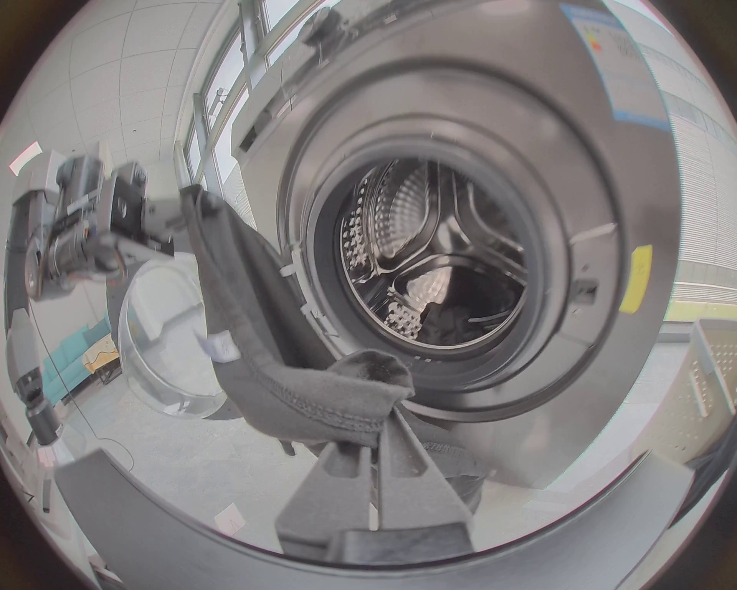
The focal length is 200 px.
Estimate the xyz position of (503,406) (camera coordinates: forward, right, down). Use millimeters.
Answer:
(209, 177, 148)

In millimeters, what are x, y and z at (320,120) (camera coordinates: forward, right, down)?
(183, -54, -201)

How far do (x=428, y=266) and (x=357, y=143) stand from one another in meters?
0.378

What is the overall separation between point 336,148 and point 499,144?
16.7 centimetres

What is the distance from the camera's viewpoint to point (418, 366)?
30.1cm

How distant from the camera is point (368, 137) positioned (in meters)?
0.170

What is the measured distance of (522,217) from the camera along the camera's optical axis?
0.424 ft

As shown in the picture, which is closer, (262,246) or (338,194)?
(338,194)

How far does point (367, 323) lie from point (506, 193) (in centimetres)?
29.9

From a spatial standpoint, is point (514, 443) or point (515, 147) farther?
point (514, 443)

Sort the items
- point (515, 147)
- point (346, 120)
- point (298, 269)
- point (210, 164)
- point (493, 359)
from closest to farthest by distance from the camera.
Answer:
1. point (515, 147)
2. point (346, 120)
3. point (493, 359)
4. point (298, 269)
5. point (210, 164)

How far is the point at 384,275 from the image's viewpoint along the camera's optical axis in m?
0.596

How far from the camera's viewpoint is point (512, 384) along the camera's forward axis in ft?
0.627

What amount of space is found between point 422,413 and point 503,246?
37.4 centimetres

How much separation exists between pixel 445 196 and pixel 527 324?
13.40 inches

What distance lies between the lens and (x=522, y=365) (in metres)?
0.176

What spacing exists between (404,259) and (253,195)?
1.299 ft

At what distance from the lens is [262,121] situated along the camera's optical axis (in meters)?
0.223

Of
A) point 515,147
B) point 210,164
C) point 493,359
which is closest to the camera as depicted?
point 515,147

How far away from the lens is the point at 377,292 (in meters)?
0.540

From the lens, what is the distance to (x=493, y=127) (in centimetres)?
10.9

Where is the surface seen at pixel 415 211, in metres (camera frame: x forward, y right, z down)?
(0.456, 0.117, -0.200)

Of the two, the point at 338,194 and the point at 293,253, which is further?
the point at 293,253
